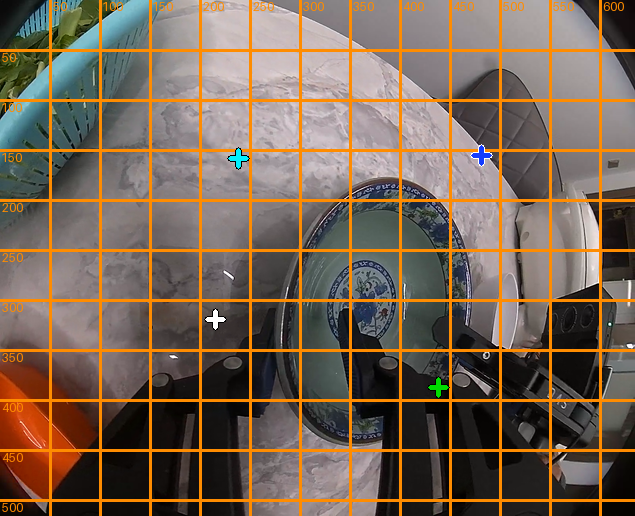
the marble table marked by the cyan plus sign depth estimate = 4.5 inches
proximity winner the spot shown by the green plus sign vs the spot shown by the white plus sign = the spot shown by the green plus sign
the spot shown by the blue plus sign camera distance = 10.6 inches
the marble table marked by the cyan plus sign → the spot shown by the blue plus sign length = 13.3 inches
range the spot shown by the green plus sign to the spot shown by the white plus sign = 3.8 inches
